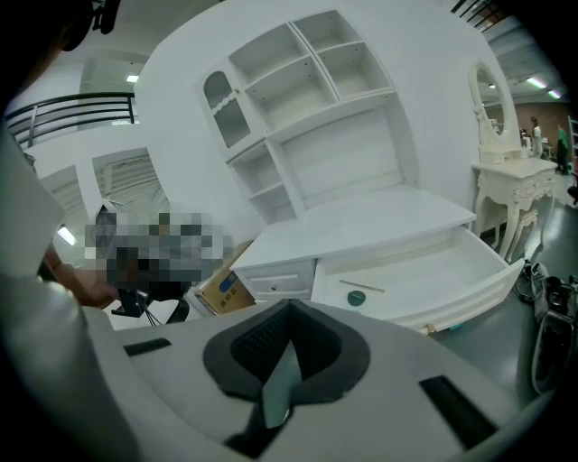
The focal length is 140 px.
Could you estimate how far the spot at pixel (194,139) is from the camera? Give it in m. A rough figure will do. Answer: 0.97m
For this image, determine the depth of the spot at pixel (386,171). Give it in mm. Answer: 735mm
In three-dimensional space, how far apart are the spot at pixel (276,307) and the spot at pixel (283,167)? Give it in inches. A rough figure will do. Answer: 31in
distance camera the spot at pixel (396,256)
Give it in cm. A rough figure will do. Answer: 44cm
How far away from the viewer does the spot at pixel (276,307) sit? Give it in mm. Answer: 99mm
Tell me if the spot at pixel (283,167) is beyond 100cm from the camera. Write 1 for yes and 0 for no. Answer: 0
